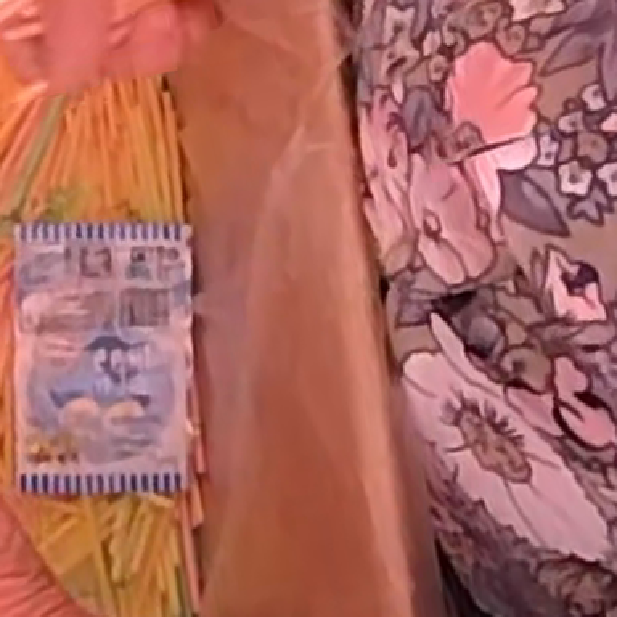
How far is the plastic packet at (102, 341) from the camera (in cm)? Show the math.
Endpoints: (104, 222), (104, 495)
True size ≈ 11.0 cm
Apparent size = 495 − 222 = 273 px
Focal length ≈ 1230 px
Distance from the camera = focal length × true size ÷ apparent size = 1230 × 11.0 ÷ 273 = 49.6 cm
